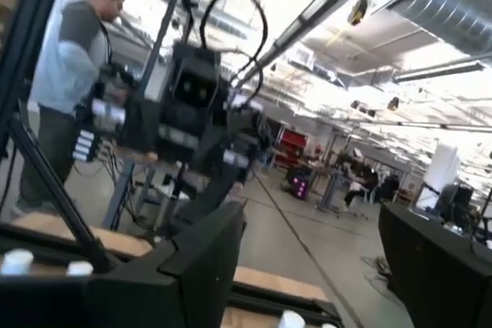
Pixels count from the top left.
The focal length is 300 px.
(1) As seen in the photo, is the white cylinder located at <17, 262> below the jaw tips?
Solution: Yes
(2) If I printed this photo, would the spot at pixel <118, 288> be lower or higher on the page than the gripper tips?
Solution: Lower
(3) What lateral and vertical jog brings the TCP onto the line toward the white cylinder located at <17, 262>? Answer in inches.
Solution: Left: 14 in, then down: 7 in
